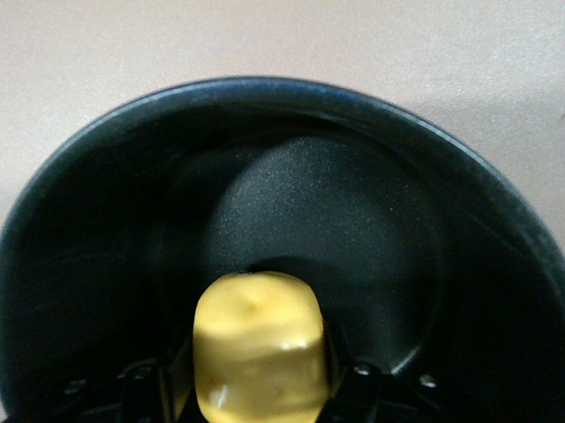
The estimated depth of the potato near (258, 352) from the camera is 0.132 m.
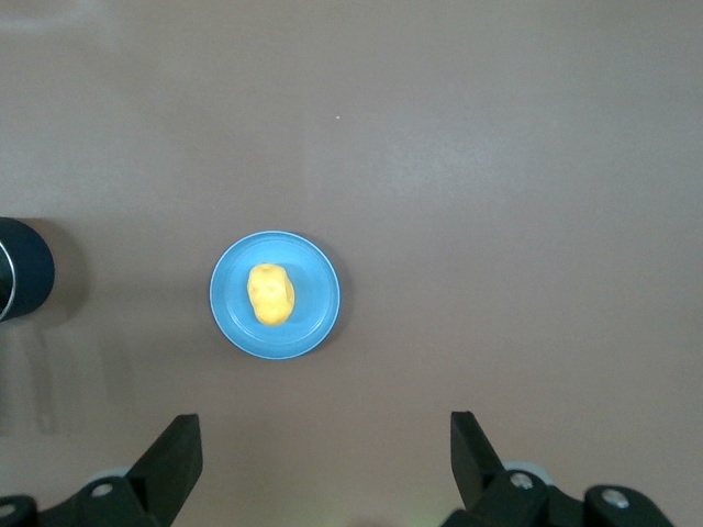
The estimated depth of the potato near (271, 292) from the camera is 0.605 m.
